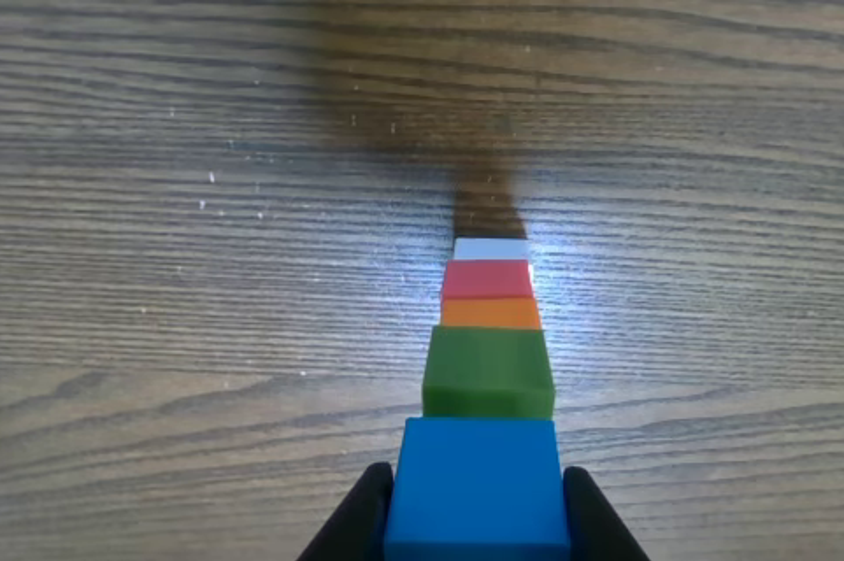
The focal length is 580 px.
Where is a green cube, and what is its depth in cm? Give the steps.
Position in the image: (488, 379)
Opposite edges: (425, 371), (550, 373)
Size in pixels = √((550 - 425)² + (373 - 371)²) = 125 px
True size ≈ 2.6 cm
Distance = focal length × true size / size in pixels = 580 × 2.6 / 125 = 12.1 cm
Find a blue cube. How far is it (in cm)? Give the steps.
Position in the image: (478, 532)
Opposite edges: (388, 524), (565, 524)
Size in pixels = 565 - 388 = 177 px
True size ≈ 2.5 cm
Distance = focal length × true size / size in pixels = 580 × 2.5 / 177 = 8.2 cm
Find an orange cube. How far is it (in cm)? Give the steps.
Position in the image: (465, 312)
Opposite edges: (441, 313), (537, 313)
Size in pixels = 537 - 441 = 96 px
True size ≈ 2.4 cm
Distance = focal length × true size / size in pixels = 580 × 2.4 / 96 = 14.5 cm
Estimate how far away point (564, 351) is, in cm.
22.3
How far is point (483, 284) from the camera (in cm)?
16.0
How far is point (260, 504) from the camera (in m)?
0.259
